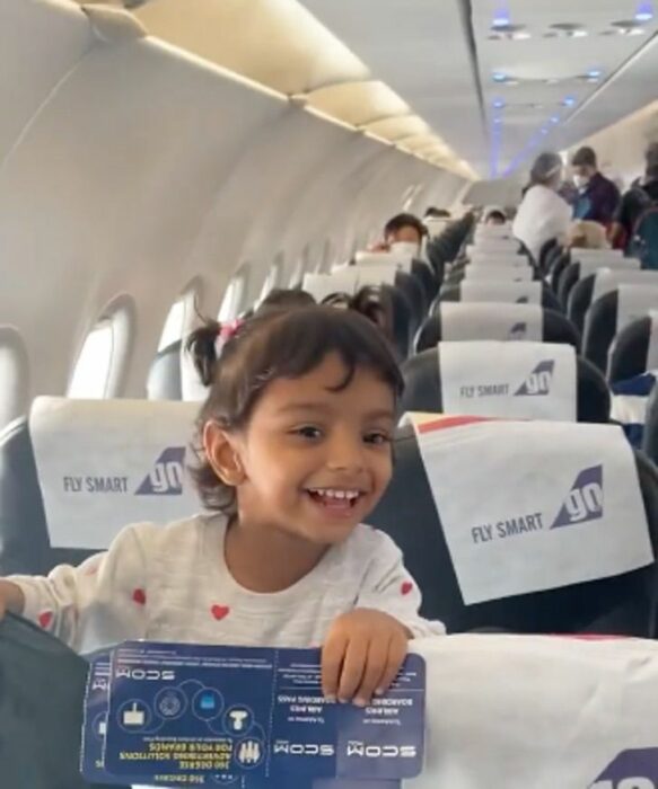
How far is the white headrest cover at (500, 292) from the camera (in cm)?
593.0
